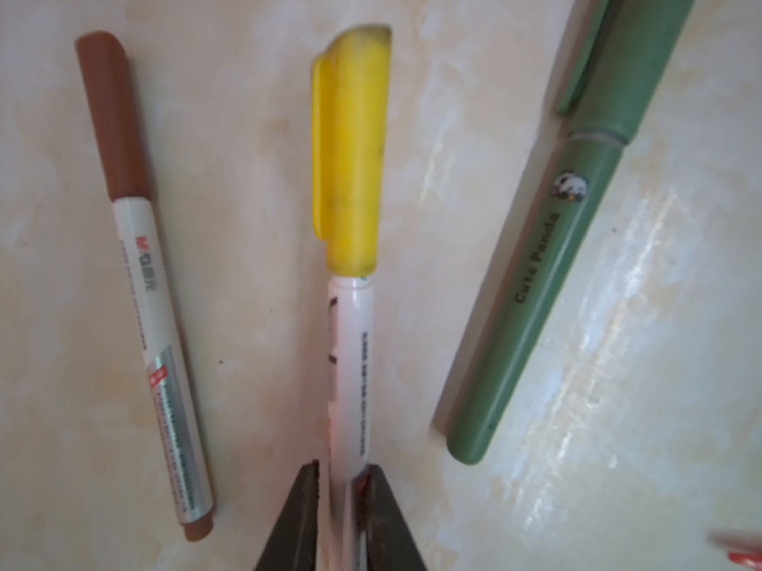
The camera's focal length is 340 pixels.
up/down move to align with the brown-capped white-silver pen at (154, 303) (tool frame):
Up 4 centimetres
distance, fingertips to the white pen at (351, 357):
4 centimetres
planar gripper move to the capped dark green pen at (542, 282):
Right 5 centimetres / up 5 centimetres
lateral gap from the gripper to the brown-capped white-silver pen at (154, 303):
Left 5 centimetres
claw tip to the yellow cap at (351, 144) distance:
8 centimetres
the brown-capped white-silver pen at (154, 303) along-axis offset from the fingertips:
3 centimetres
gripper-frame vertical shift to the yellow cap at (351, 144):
Up 8 centimetres
